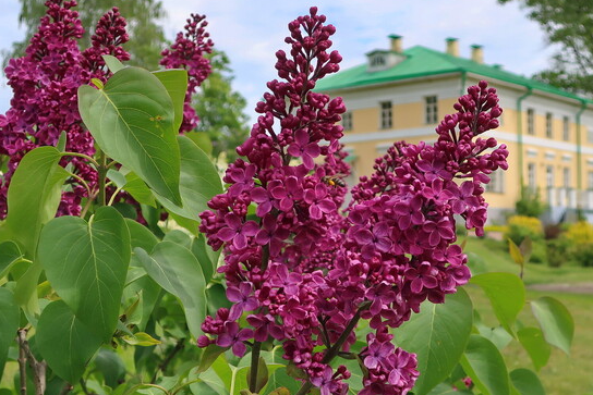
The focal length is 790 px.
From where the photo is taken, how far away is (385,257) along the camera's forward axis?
126cm

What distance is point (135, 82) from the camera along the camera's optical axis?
52.5 inches

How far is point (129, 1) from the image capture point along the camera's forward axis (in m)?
31.7

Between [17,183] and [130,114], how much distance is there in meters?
0.26

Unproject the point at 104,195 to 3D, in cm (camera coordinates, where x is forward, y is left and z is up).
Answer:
(156, 37, 0)

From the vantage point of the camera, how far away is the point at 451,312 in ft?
4.47

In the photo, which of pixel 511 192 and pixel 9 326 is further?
pixel 511 192

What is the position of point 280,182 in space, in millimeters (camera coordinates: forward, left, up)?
(1279, 25, 24)

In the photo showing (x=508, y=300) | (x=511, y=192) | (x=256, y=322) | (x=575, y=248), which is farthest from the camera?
(x=511, y=192)

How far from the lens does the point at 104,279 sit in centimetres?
131

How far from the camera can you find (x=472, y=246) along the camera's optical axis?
25.3m

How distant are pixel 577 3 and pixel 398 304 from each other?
19.0m

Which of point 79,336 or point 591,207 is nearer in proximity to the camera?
point 79,336

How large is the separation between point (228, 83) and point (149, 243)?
29.2m

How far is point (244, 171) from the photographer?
1323 mm

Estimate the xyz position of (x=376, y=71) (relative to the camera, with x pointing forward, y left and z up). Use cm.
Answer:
(3819, -387, 610)

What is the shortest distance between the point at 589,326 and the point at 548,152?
2839 centimetres

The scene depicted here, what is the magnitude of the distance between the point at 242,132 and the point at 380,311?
96.1 feet

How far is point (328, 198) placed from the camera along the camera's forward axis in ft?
4.33

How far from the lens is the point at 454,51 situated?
40502 mm

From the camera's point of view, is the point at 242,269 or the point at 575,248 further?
the point at 575,248

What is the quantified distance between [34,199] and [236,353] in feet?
1.49

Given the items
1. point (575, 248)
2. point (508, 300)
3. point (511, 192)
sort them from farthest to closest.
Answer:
point (511, 192)
point (575, 248)
point (508, 300)
